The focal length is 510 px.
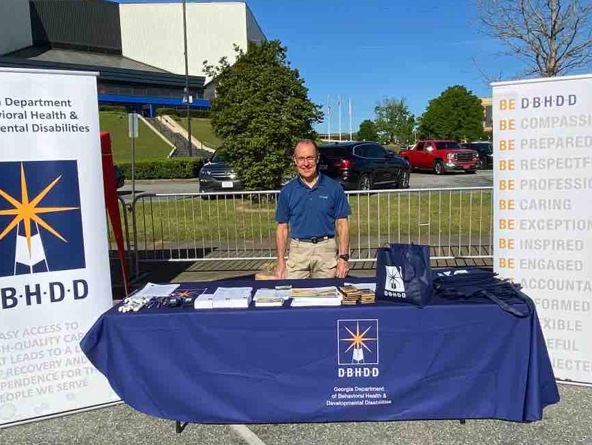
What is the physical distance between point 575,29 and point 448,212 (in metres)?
8.76

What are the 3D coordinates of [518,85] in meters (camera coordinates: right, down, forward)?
(1.75, -1.07, 3.96)

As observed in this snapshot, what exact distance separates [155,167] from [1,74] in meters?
26.6

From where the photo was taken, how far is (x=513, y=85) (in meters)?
3.97

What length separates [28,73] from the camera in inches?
144

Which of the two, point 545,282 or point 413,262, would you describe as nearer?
point 413,262

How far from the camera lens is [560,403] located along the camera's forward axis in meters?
3.75

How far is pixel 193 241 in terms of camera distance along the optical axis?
32.1ft

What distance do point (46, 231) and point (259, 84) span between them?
31.6 feet

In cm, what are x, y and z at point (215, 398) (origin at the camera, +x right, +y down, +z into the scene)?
(-53, 117, 342)

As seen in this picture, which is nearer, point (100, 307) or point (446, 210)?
point (100, 307)

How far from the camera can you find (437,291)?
11.6ft

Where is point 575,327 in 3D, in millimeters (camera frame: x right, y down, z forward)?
(2192, 822, 3964)

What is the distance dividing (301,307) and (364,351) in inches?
19.6

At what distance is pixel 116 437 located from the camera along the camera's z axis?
11.6 ft

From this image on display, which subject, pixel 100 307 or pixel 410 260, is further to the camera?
pixel 100 307

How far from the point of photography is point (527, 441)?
325cm

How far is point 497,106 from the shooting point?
4042 mm

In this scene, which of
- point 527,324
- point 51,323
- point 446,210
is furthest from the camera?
point 446,210

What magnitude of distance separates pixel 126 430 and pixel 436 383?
215cm

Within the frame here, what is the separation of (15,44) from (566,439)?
283 feet

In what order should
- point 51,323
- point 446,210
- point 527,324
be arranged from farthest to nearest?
point 446,210
point 51,323
point 527,324

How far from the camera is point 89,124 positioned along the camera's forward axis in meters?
3.92
